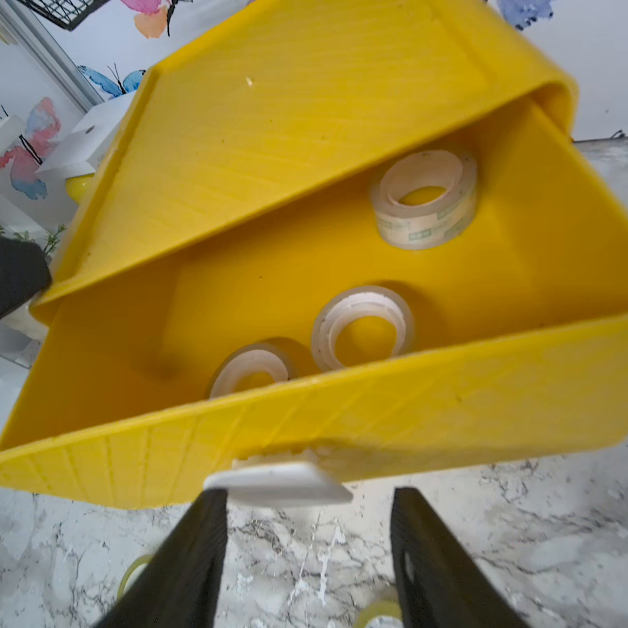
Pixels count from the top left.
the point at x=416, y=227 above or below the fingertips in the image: above
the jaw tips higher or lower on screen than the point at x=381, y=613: higher
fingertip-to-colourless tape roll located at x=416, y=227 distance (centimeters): 12
